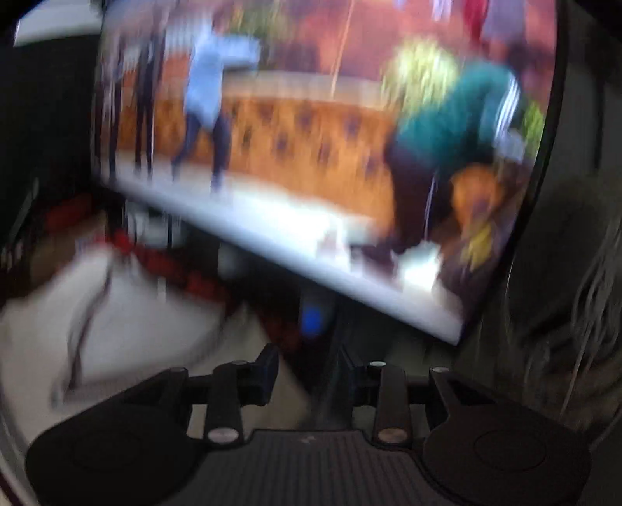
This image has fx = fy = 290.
[INFO] point (77, 376) minus point (413, 197) depth: 0.02 meters
[INFO] point (483, 81) depth (from camera): 0.09 meters
[INFO] straight-line distance point (321, 473) to point (413, 197): 0.13 meters
